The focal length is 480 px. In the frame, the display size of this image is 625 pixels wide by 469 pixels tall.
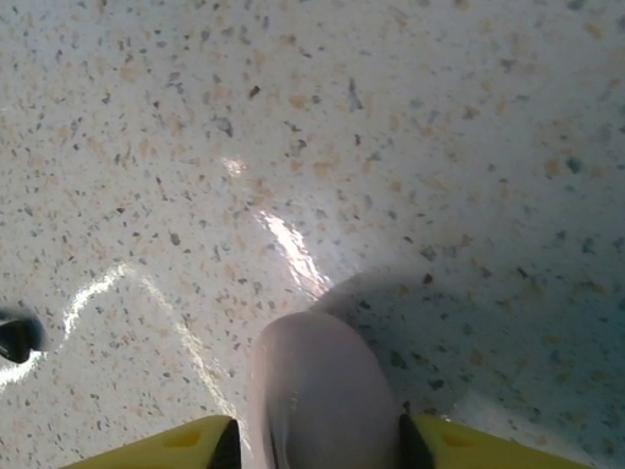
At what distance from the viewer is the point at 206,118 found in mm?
125

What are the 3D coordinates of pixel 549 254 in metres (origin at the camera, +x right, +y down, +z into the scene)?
(0.045, 0.004, 0.090)

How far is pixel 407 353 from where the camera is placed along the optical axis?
0.353 ft

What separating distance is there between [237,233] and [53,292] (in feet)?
0.295

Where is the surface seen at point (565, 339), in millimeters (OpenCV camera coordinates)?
(49, 20, 91)

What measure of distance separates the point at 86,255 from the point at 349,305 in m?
0.096

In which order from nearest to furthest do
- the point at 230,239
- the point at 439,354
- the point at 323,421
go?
1. the point at 323,421
2. the point at 439,354
3. the point at 230,239

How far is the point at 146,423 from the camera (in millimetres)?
158

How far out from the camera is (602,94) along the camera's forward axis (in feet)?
0.271

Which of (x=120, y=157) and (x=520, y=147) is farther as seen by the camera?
(x=120, y=157)

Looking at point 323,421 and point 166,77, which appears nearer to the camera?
point 323,421

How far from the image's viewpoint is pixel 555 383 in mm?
93

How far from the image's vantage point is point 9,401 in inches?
7.95

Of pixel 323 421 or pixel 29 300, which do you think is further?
pixel 29 300

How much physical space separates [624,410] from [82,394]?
0.558 ft

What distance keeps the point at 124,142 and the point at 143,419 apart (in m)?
0.091

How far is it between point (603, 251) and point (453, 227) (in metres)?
0.027

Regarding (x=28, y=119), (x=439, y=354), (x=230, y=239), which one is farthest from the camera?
(x=28, y=119)

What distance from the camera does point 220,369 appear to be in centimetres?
13.7

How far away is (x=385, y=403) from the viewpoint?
0.277 feet

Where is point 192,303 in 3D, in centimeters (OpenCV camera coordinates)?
(-3.5, 2.0, 13.8)

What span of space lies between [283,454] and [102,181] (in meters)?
0.106

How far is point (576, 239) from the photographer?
3.45 inches
